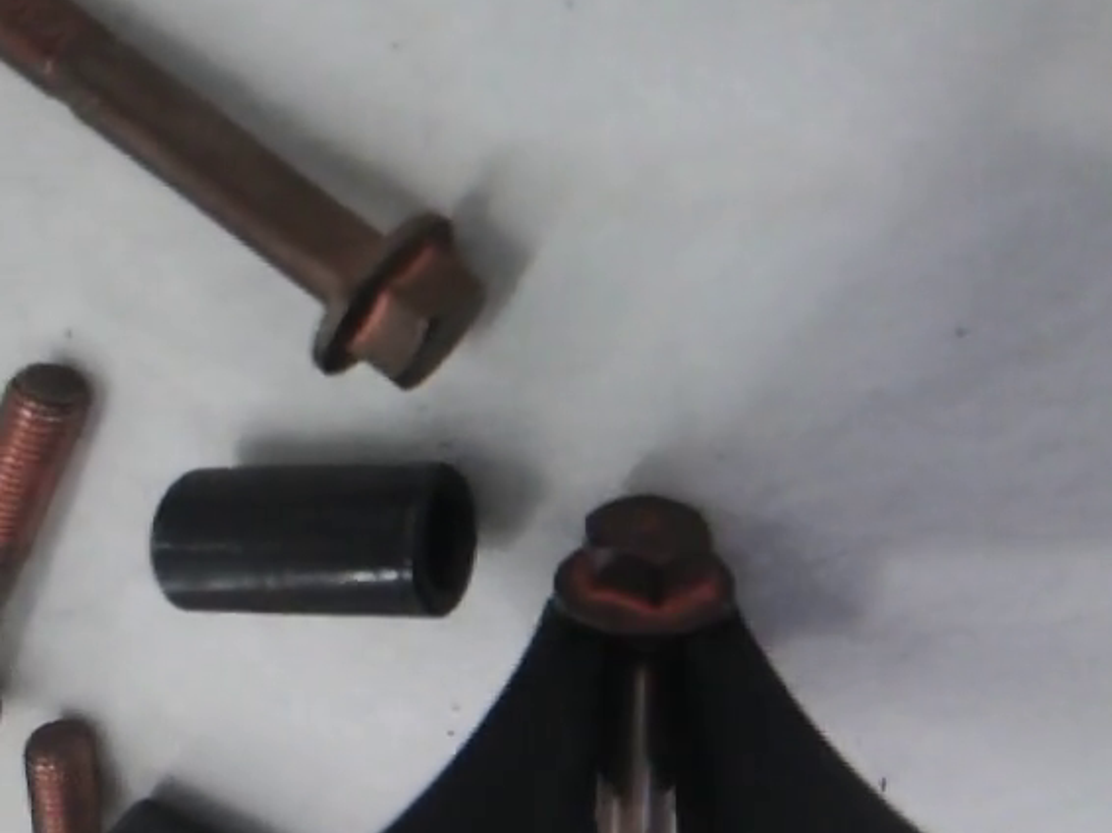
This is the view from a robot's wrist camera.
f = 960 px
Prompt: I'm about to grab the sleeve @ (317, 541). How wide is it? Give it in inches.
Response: 0.7 inches

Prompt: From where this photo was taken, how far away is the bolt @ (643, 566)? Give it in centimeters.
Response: 10.4 centimeters

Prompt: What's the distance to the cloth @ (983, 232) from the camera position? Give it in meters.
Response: 0.097 meters

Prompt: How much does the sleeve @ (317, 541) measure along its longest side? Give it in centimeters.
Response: 3.7 centimeters

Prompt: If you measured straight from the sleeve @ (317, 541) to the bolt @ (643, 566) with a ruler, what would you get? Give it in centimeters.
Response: 3.8 centimeters

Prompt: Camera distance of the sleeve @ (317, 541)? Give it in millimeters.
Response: 110 millimeters

